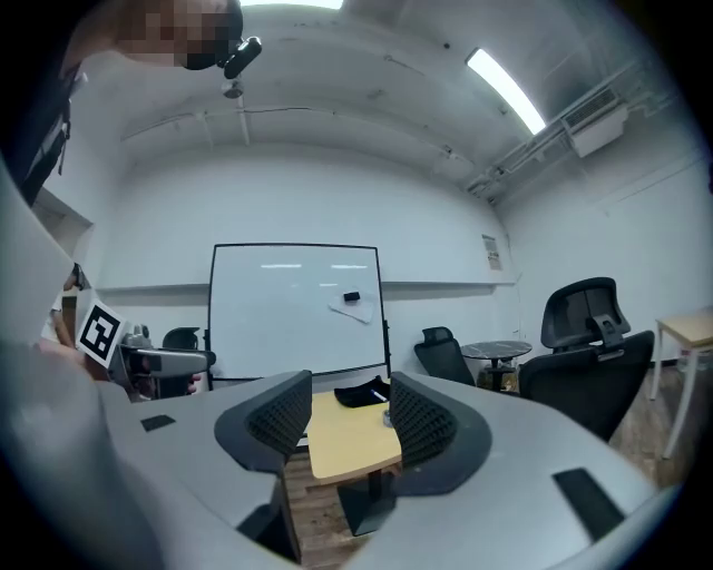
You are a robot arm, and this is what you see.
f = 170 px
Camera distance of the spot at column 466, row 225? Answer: around 1.926 meters
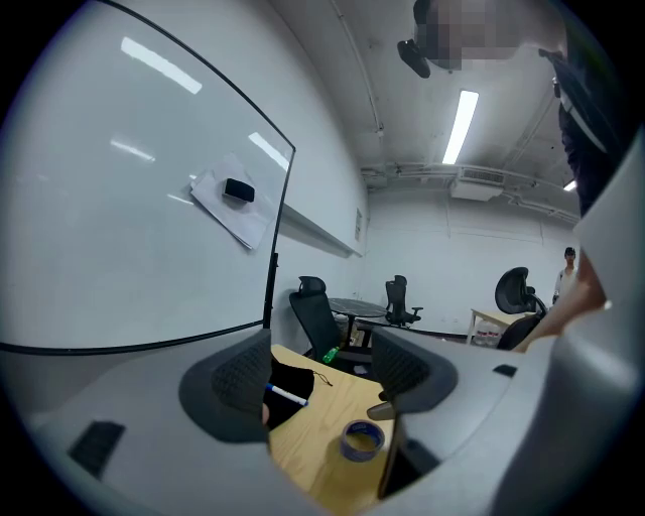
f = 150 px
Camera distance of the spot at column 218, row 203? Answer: around 0.387 meters
